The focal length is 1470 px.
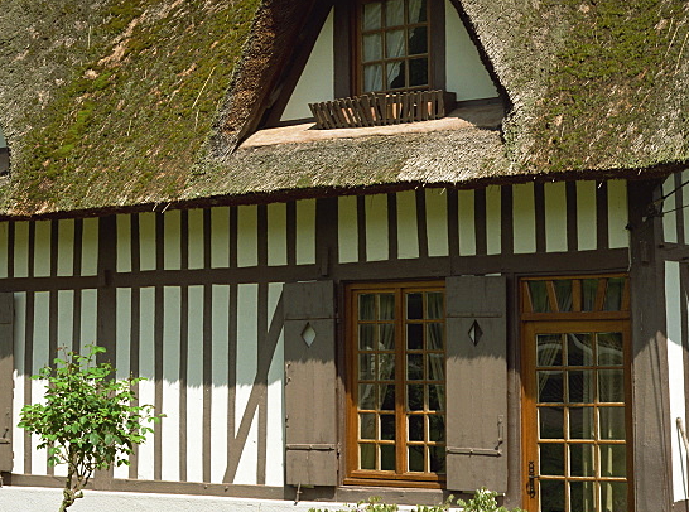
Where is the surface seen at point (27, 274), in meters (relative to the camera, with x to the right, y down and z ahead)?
(-2.69, 0.16, 12.43)

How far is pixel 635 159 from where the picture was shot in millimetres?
8810

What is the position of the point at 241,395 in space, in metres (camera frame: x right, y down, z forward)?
(-0.78, 1.05, 11.16)

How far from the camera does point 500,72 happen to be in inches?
384

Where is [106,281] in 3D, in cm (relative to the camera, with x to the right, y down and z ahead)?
(-193, 21, 1194)

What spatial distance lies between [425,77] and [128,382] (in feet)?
10.1

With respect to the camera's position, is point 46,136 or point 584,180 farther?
point 46,136

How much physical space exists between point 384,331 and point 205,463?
1.82 metres

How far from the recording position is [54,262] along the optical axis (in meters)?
12.3

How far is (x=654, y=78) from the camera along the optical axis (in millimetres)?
9164

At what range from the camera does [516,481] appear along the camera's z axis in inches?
393

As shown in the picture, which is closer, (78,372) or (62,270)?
(78,372)

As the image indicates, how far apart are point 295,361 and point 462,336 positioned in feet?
4.43

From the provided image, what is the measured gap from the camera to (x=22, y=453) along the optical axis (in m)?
12.3

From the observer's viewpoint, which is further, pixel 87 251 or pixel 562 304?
pixel 87 251

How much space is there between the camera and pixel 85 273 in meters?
12.1

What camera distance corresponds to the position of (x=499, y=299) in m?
9.97

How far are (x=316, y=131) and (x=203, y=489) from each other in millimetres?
2851

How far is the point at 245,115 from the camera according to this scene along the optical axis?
1108 cm

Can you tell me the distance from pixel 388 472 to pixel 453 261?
5.24 ft

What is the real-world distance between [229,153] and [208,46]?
1196mm
